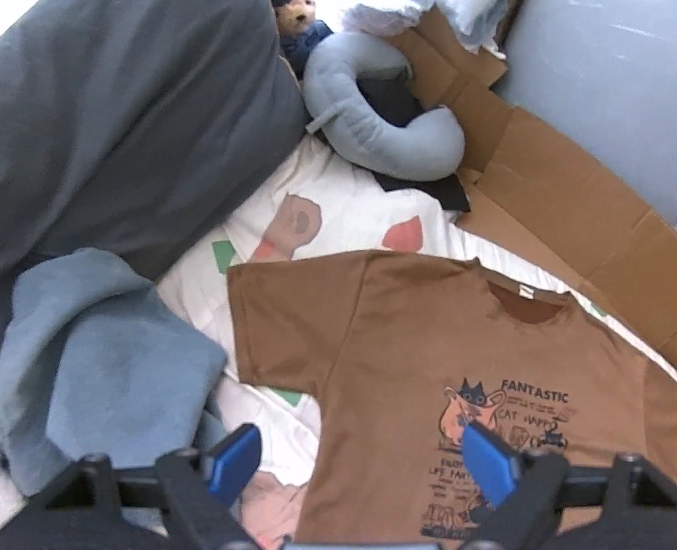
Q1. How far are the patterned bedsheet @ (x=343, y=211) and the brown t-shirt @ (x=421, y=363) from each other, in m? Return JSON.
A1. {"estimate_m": 0.248}

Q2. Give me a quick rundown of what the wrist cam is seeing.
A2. A brown t-shirt with a cat print is spread out on a light patterned sheet, with the gripper's blue-padded jaws at the bottom edge. A crumpled blue-grey cloth and a big dark grey cushion or pillow are on the left. Behind the shirt there's a grey U-shaped neck pillow, part of a stuffed toy and some cardboard.

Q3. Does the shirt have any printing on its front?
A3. Yes, it has printing on the front.

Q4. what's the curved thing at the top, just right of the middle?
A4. a grey neck pillow

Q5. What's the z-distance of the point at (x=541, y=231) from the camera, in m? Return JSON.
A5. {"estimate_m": 0.754}

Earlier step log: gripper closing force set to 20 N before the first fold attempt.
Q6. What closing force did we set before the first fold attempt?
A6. 20 N

